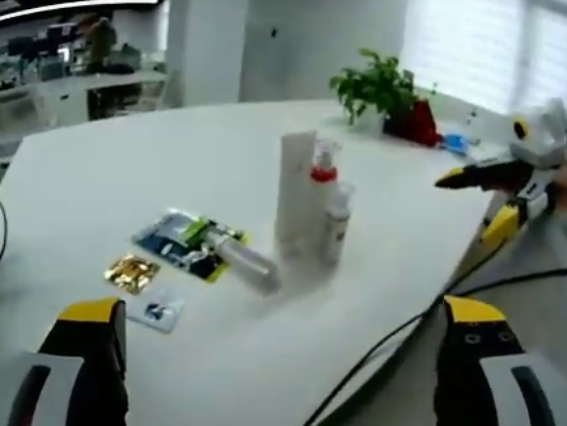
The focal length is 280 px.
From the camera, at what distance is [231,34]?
8.488 ft

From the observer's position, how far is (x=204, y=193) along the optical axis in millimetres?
549

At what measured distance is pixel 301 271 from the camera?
1.306 feet

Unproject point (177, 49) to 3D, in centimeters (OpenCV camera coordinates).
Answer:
(-117.9, -175.9, 249.7)

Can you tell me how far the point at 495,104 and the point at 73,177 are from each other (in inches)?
105.84

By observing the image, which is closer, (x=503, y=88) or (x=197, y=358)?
(x=197, y=358)

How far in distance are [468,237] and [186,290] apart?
0.547m

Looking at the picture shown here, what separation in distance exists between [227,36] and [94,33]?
2017 millimetres

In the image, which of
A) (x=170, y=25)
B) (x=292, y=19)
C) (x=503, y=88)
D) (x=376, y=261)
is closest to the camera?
(x=376, y=261)

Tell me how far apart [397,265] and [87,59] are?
4.228 m

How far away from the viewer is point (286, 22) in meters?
2.954

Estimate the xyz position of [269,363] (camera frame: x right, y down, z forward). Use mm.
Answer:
(-15, 165, 270)

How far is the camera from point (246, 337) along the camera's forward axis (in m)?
0.296

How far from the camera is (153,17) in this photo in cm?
484.0

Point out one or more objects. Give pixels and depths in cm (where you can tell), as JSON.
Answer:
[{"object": "tall white tube", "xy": [295, 193], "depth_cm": 36.6}, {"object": "small gold packet", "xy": [130, 274], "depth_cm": 34.0}, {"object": "small white bottle", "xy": [335, 224], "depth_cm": 37.3}, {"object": "red band", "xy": [324, 174]}, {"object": "silver tube", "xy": [246, 258], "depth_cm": 36.9}, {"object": "potted plant", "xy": [381, 93], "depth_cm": 96.0}]

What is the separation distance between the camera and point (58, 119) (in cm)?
159.8

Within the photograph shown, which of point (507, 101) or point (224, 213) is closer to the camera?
point (224, 213)

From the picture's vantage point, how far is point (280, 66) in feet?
10.738
